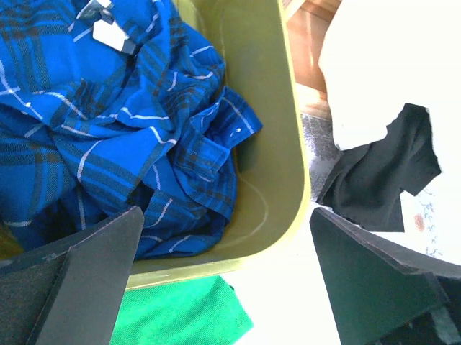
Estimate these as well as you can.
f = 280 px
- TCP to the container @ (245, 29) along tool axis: 24.1 cm.
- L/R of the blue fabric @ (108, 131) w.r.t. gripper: Left.
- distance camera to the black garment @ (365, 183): 42.0 cm.
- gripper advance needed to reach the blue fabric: 8.8 cm.
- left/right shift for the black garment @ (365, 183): 20.5 cm right.
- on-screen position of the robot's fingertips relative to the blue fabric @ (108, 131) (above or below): Below.
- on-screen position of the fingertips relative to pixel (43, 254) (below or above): Above.
